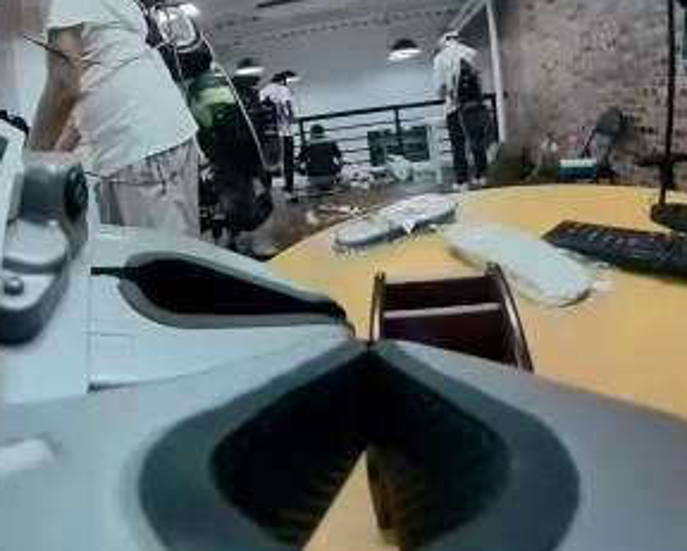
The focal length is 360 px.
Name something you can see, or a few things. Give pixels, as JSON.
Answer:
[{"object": "organizer", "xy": [440, 304]}]

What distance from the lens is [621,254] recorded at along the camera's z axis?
1.417ft

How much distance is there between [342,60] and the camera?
4.127 m

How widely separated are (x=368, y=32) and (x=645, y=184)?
373.3cm

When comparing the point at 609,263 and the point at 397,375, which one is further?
the point at 609,263

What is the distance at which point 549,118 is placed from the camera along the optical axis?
3.173 meters

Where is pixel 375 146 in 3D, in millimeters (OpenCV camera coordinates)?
(402, -1611, 4318)

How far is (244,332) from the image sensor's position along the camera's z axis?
0.123 meters

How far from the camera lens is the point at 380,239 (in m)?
0.679

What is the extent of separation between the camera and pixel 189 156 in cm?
103.2

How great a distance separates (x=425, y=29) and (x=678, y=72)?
11.187 ft

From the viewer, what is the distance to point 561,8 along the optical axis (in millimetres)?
2275

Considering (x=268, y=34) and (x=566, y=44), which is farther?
(x=268, y=34)

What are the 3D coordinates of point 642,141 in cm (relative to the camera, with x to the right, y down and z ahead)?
(201.9, -76.6, 183.1)

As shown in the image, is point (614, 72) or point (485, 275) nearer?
point (485, 275)

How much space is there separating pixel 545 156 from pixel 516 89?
119.5cm

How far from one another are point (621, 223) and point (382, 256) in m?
0.451

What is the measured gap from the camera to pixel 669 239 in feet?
1.380
